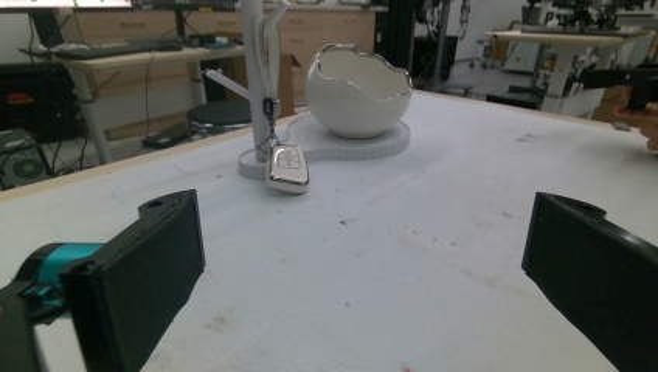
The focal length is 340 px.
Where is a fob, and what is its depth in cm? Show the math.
Pixel: (286, 160)
Endpoints: (267, 168), (306, 168)
Size in pixels = 306 - 267 = 39 px
Real size ≈ 3.8 cm
Distance = focal length × real size / size in pixels = 340 × 3.8 / 39 = 33.1 cm
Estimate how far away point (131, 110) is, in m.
1.72
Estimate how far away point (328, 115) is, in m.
0.40
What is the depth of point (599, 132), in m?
0.50
